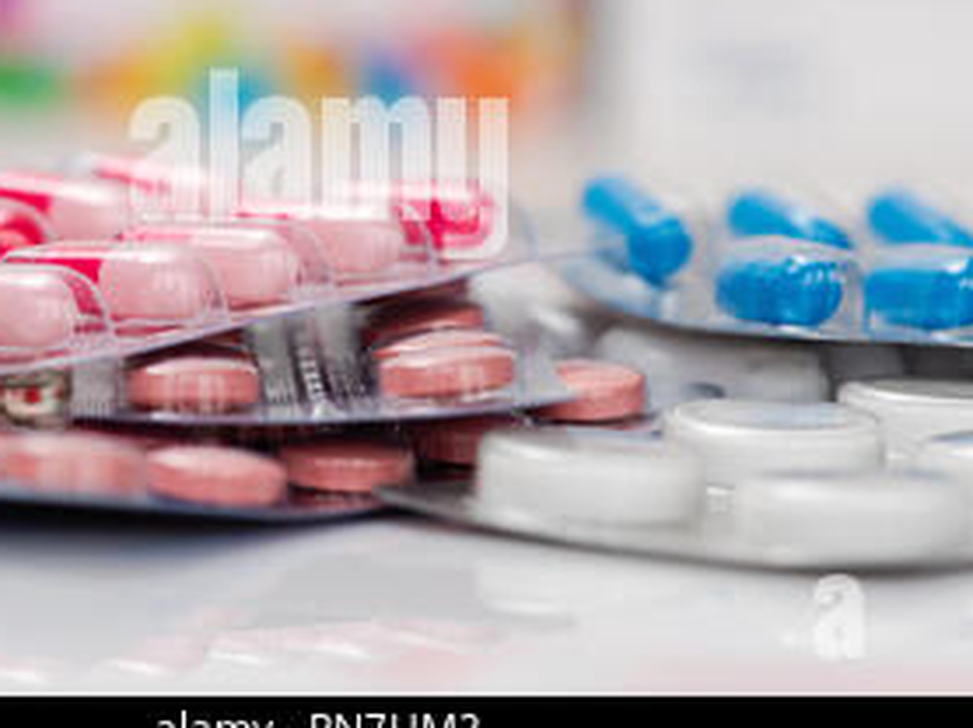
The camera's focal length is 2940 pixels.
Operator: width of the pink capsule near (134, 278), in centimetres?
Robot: around 0.5 centimetres
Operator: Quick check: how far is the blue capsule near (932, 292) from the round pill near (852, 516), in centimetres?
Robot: around 3.6 centimetres
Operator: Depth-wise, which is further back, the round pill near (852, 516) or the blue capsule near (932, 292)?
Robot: the blue capsule
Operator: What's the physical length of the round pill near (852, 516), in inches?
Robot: around 0.6 inches
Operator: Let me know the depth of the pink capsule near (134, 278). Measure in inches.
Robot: around 7.6 inches
